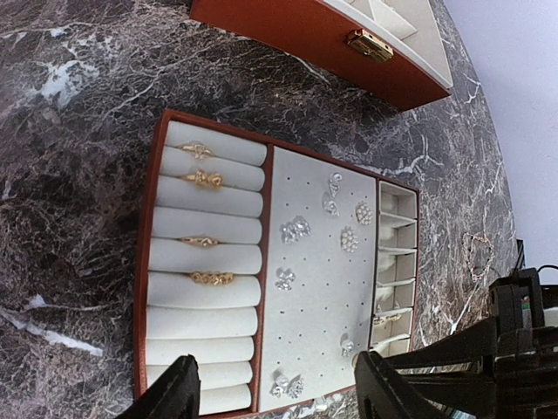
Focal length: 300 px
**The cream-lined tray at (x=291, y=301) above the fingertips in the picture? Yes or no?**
Yes

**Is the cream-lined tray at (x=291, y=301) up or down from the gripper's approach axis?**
Down

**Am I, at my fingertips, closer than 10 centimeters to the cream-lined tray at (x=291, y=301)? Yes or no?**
Yes

